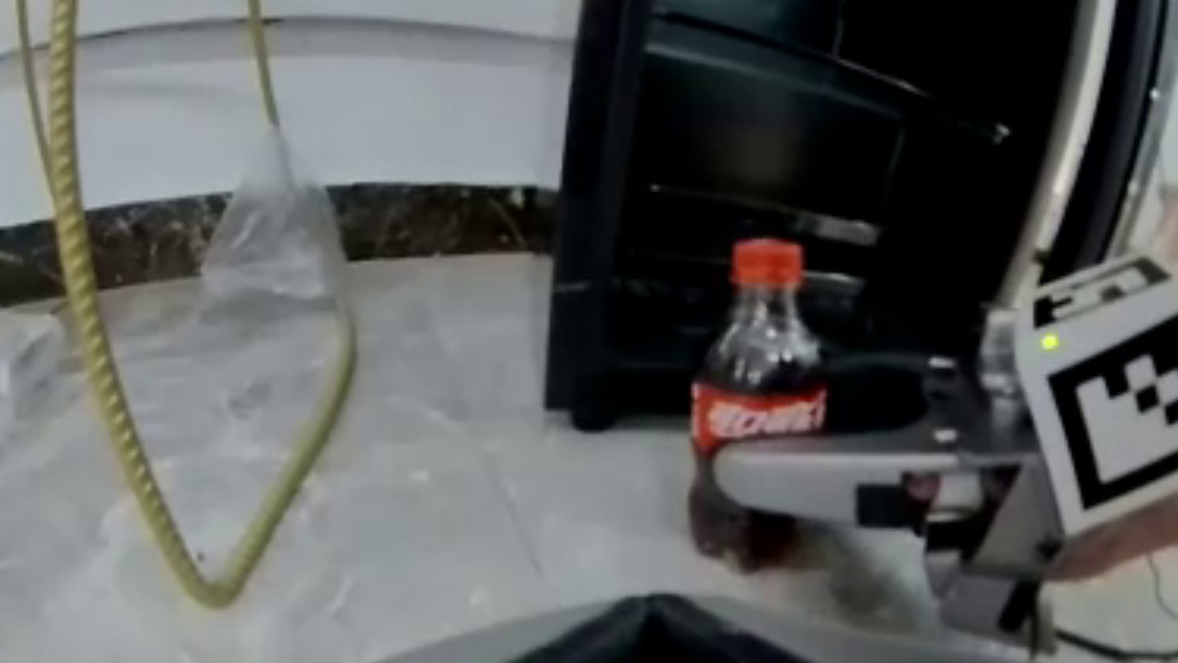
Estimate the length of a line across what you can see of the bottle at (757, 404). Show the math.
Real size ≈ 5.7 cm
Opposite edges: (692, 403), (824, 407)
Apparent size = sqrt((824 - 692)^2 + (407 - 403)^2) = 132 px
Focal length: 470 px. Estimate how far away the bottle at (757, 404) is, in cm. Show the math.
Distance = focal length * real size / apparent size = 470 * 5.7 / 132 = 20.3 cm
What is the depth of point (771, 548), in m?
0.234
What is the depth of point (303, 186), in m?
0.437
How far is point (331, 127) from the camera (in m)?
0.477
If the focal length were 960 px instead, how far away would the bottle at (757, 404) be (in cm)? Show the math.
Distance = focal length * real size / apparent size = 960 * 5.7 / 132 = 41.5 cm
